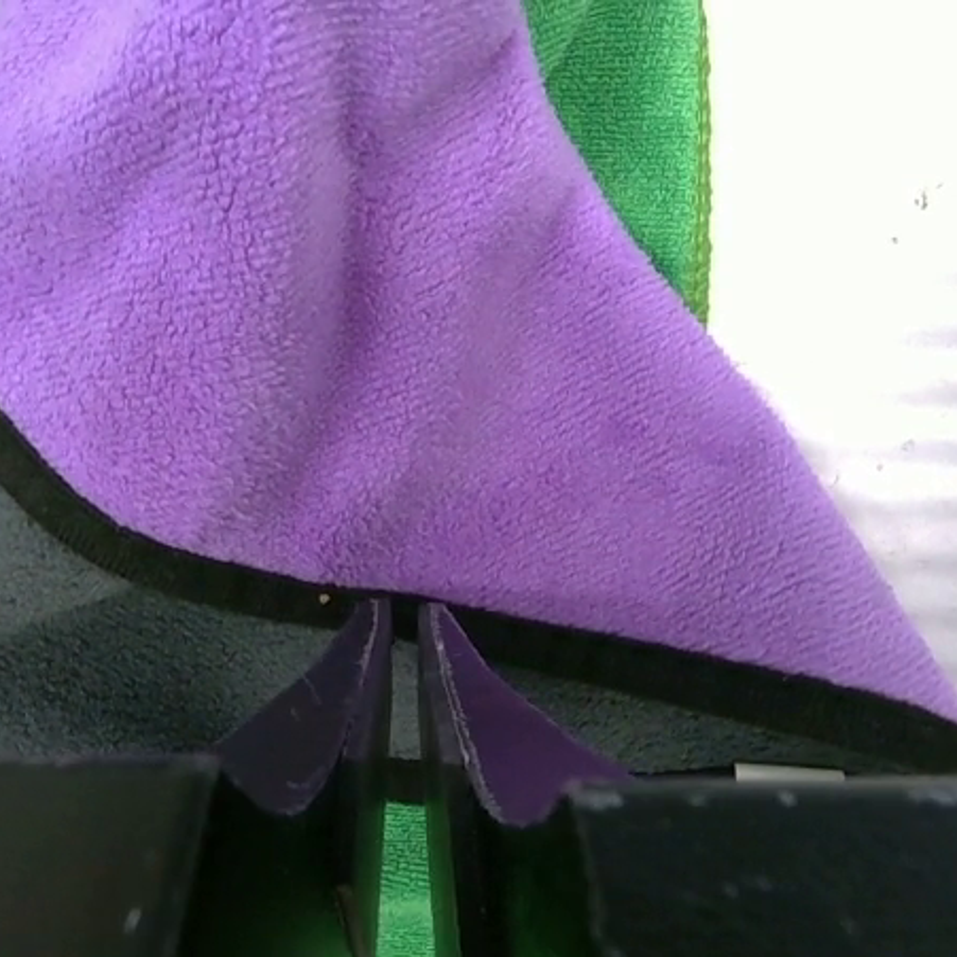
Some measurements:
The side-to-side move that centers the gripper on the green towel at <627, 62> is 4.1cm to the right.
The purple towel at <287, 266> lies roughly 6.4cm from the fingertips.
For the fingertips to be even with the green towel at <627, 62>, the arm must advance 7.9cm.
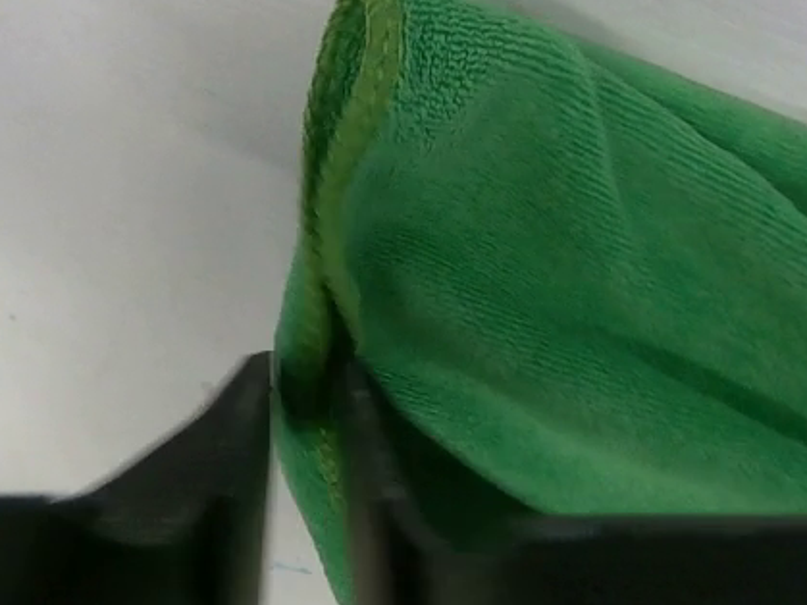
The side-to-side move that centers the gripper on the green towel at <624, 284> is 6.1cm to the right.
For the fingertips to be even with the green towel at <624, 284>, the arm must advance 1.0cm.
